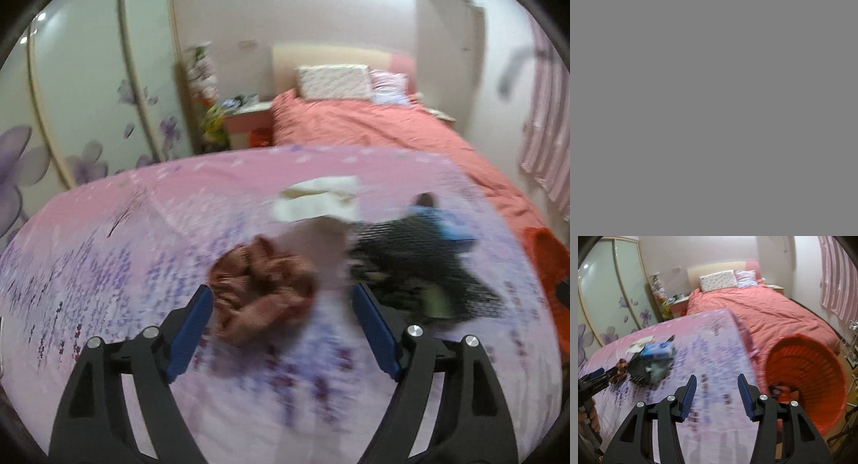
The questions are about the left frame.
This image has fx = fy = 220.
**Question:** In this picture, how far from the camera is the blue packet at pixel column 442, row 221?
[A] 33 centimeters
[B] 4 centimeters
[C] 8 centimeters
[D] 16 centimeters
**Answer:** [D] 16 centimeters

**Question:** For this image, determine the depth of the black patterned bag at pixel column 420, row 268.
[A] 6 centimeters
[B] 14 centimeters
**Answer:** [B] 14 centimeters

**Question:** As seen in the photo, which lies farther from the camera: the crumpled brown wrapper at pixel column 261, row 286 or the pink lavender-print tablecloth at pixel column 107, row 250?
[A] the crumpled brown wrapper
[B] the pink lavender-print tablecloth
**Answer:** [B] the pink lavender-print tablecloth

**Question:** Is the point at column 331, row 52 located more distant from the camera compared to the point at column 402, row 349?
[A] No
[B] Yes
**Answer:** [B] Yes

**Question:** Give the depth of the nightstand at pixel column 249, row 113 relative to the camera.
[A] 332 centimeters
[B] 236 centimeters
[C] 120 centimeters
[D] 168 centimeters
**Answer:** [D] 168 centimeters

